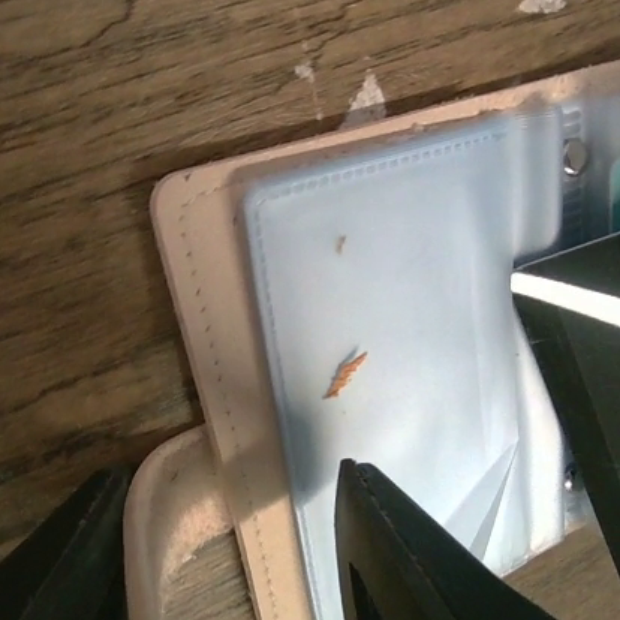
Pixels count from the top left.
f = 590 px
Relative to the gripper, the glossy black card located at (611, 310) is on the right.
From where the picture was taken, the glossy black card located at (611, 310) is about 9.8 centimetres away.
